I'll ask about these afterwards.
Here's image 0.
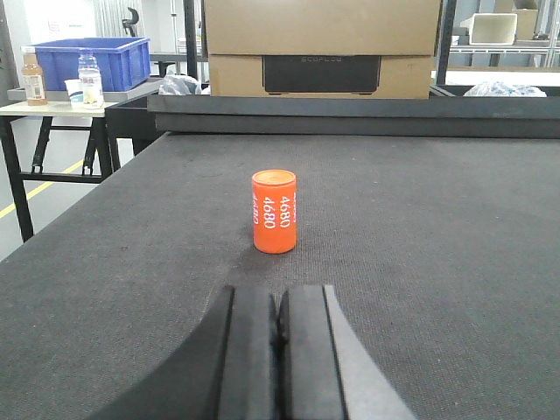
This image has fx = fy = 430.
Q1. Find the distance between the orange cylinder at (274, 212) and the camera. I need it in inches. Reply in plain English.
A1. Somewhere near 17.3 inches.

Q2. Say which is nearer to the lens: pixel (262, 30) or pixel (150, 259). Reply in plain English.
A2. Pretty sure it's pixel (150, 259).

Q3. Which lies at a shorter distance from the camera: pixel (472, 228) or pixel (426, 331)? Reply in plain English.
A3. Closer: pixel (426, 331)

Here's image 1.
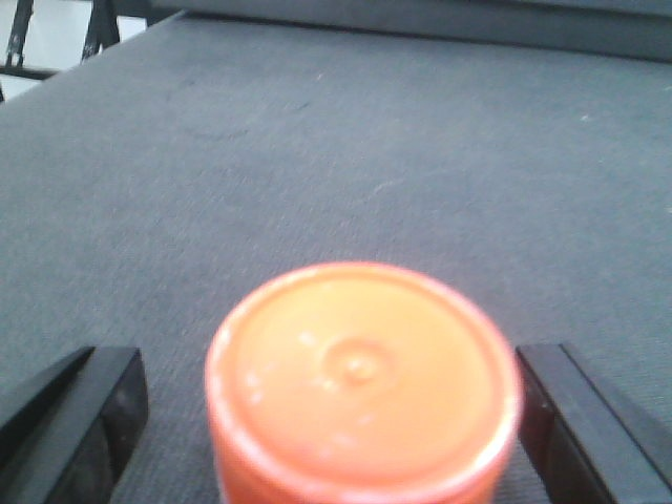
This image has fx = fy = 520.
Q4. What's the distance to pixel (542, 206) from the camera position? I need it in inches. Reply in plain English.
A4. It's roughly 10.2 inches from the lens.

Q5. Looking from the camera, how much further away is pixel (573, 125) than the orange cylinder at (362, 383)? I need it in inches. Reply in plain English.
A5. Around 10.4 inches, I think.

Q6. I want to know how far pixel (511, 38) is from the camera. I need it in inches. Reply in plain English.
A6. Around 19.1 inches.

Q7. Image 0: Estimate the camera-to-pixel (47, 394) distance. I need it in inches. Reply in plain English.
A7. About 11.5 inches from the camera.

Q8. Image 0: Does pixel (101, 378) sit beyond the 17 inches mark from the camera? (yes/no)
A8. No

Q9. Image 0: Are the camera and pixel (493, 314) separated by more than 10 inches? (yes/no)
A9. Yes

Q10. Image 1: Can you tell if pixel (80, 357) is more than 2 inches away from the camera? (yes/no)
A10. Yes

